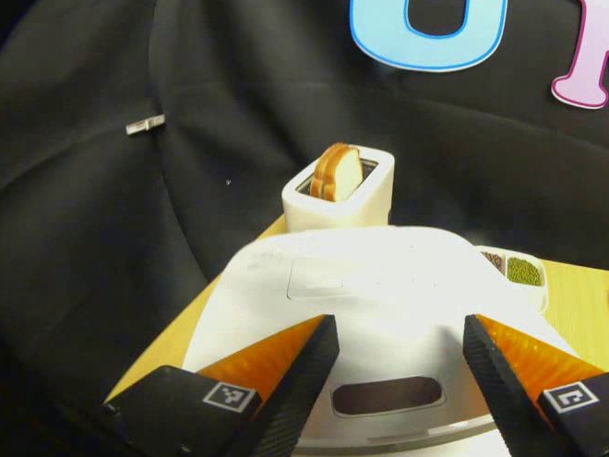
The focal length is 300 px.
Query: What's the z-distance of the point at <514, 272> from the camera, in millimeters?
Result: 396 mm.
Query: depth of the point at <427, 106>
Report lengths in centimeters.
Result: 45.6 cm.
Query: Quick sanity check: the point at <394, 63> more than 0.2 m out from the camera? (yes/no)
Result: Yes.
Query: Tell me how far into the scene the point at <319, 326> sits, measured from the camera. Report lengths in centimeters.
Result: 14.8 cm.
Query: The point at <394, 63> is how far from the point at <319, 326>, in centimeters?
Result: 50.0 cm.
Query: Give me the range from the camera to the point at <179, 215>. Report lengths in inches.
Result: 33.9 in.
